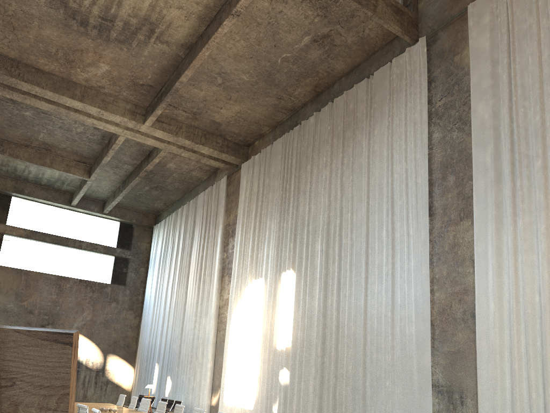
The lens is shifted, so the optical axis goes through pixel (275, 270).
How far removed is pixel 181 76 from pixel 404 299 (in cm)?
778

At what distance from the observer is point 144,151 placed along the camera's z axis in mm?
17023

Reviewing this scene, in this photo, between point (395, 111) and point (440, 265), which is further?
point (395, 111)

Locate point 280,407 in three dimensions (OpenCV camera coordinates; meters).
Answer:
(0.12, 3.36, 11.56)

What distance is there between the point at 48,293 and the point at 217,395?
10461 millimetres

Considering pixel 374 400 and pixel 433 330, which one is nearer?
pixel 433 330

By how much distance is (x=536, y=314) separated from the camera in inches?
268

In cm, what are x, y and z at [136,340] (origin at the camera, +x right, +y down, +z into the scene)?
(-659, 334, 2249)

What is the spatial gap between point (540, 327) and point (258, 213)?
29.7 ft

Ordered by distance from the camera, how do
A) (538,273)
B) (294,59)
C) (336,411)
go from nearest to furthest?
(538,273) → (336,411) → (294,59)

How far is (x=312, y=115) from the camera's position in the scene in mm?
12929

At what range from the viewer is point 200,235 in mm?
17919

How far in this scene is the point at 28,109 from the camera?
48.6 feet

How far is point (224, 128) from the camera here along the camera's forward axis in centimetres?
1514

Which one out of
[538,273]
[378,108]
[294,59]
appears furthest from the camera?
[294,59]

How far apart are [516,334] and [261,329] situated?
23.7ft

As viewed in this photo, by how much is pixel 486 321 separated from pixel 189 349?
11.6m

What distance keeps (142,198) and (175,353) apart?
7.76m

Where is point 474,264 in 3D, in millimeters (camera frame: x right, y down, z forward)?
(3364, -103, 7959)

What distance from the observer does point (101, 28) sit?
11.1 m

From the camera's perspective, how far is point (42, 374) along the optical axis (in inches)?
31.2

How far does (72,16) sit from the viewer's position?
1083 cm

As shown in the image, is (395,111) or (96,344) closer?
(395,111)
